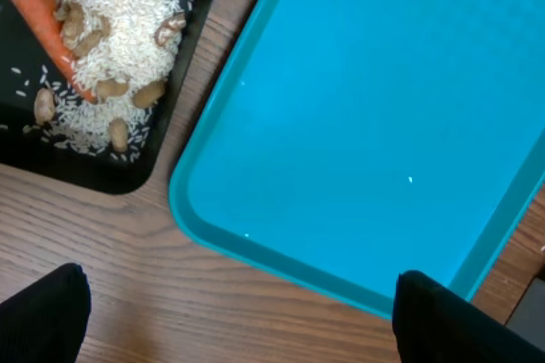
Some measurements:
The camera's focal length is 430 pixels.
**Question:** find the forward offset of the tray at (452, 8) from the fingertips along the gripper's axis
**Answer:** Still 28.6 cm.

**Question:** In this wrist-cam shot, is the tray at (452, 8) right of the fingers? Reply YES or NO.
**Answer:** YES

